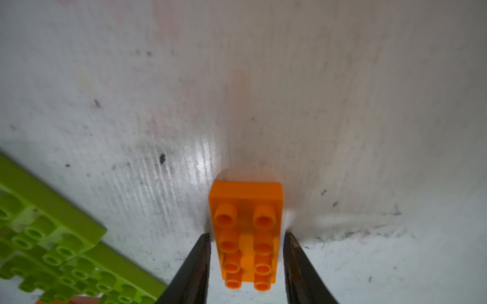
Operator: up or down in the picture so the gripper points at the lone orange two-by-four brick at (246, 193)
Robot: up
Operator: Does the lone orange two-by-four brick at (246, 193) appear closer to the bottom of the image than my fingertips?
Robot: no
